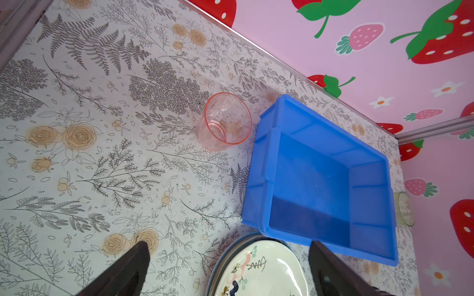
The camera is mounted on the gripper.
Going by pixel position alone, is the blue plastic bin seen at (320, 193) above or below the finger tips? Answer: Above.
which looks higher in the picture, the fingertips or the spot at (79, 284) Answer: The fingertips.
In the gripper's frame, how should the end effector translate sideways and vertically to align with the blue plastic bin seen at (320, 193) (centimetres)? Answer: Right by 23.9 cm / down by 19.1 cm.
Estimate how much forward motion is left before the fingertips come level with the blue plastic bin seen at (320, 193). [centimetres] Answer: 28.1 cm.
